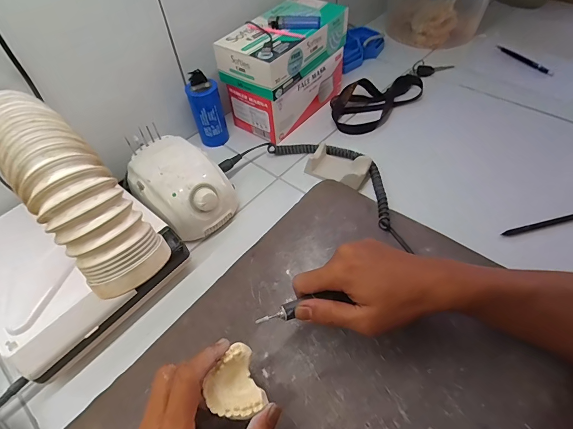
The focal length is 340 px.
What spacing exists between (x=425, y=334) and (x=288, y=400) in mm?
160

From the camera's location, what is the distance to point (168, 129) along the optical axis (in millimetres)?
556

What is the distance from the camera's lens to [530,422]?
310 mm

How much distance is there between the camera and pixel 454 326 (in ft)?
1.202

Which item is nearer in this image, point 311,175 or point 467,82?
point 311,175

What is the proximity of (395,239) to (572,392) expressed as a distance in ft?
0.738

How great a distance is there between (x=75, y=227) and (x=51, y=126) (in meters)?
0.079

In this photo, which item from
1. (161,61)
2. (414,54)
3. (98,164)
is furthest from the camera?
(414,54)

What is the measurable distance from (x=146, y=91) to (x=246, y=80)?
15.5 cm

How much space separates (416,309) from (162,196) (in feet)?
1.045

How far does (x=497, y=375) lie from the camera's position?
1.095ft

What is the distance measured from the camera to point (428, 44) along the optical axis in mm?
767

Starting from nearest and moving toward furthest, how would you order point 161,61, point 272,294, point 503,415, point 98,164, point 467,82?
point 98,164, point 503,415, point 272,294, point 161,61, point 467,82

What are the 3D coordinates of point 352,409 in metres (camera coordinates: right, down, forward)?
(0.063, 0.187, 0.325)

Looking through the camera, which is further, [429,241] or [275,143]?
[275,143]

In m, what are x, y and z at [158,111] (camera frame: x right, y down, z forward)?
(-0.203, -0.164, 0.539)

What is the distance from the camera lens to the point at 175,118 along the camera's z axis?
21.82 inches

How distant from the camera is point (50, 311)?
0.342 metres

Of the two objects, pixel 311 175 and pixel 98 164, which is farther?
pixel 311 175

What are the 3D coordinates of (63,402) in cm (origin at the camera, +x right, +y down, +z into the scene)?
(-23.0, 19.4, 35.0)

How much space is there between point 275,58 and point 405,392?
1.450 ft

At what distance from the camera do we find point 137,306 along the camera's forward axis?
382mm

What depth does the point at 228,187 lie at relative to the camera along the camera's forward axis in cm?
46.7
